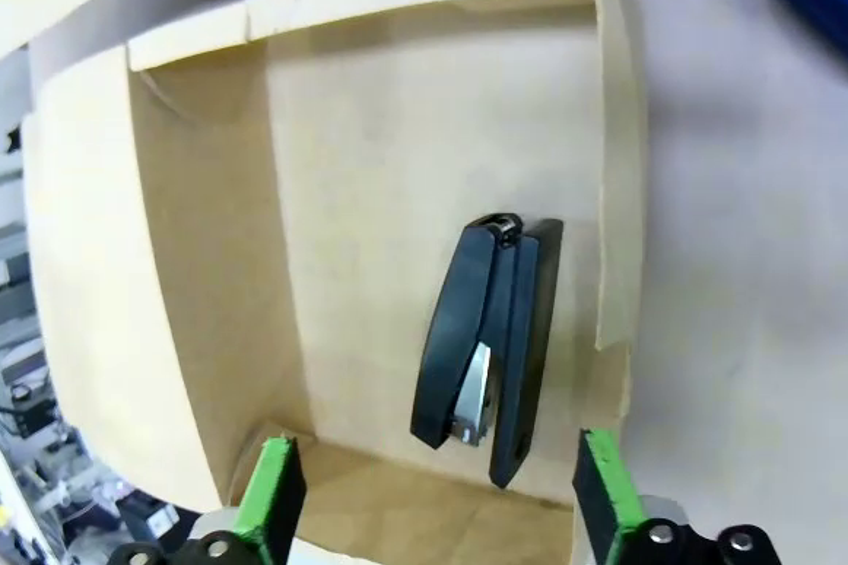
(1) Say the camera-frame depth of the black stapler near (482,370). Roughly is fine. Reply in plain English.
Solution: I'd say 23 centimeters.
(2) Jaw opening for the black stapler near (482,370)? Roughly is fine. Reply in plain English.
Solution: Around 5 centimeters across.
